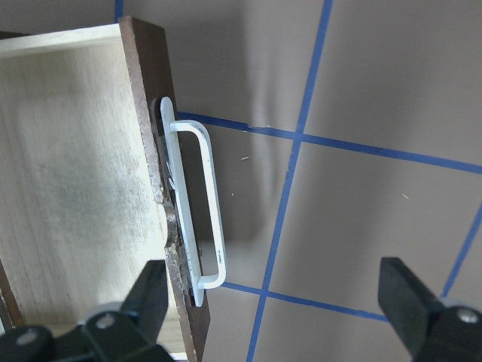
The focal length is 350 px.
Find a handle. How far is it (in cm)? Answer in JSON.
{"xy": [201, 282], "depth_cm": 34.5}
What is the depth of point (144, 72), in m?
0.26
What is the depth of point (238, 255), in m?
0.50
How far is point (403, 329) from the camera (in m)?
0.12
